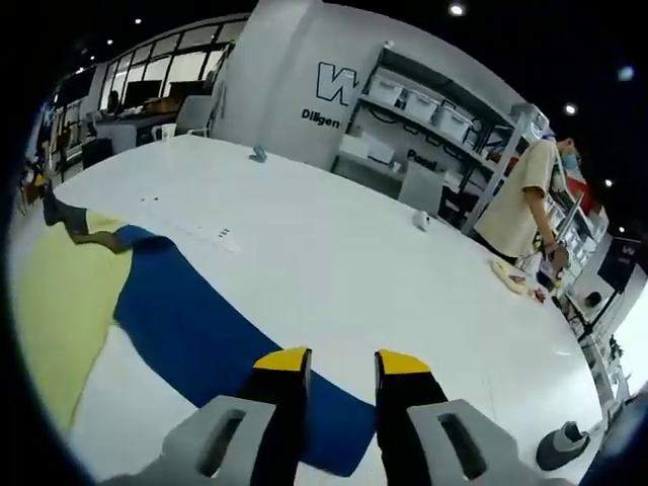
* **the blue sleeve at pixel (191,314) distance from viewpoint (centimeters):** 19.7
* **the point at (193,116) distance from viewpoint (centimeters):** 147.0
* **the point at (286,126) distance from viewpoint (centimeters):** 215.2
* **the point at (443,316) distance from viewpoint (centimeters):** 35.8
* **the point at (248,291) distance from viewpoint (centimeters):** 26.0
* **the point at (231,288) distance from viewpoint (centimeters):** 25.2
